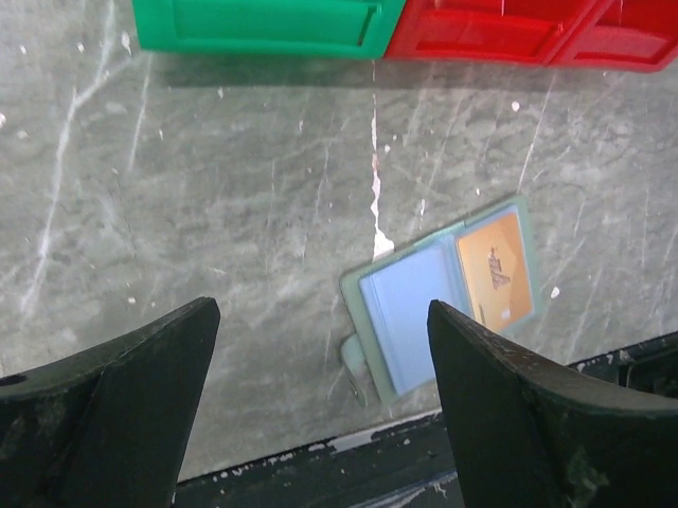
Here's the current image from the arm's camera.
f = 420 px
Tell me the distance from the viewpoint to the spot at pixel 225,349. Report lengths in inches.
=> 9.7
Camera-wise, the spot at pixel 249,102 or the spot at pixel 429,238, which is closer?
=> spot at pixel 249,102
What distance separates the spot at pixel 497,93 from the camera? Report lengths in inches.
=> 11.5
How far away does the spot at pixel 574,323 sit from the point where this was shot? Report lengths in inches.
=> 14.6
Please give distance of the spot at pixel 225,349 from the spot at pixel 429,238. Report lengths in inches.
=> 6.0
Estimate the camera's range to the spot at pixel 270,221. Report lengths in inches.
=> 9.6
What's the camera's distance to the spot at pixel 340,161? Report lengths in inches.
=> 10.0
